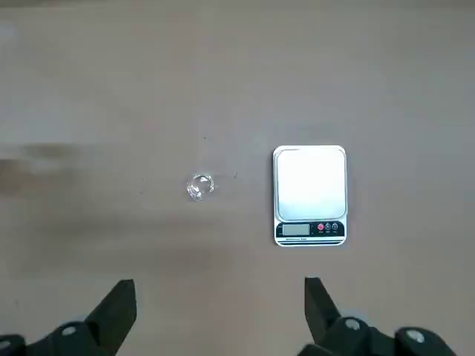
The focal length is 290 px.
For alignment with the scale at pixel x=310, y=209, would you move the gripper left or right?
right
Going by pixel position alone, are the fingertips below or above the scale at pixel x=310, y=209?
below
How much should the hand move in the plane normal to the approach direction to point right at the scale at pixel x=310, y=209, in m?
0.150m to the right; 0.053m down
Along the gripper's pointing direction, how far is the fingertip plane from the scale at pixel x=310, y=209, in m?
approx. 0.410m
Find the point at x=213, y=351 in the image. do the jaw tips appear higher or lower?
higher
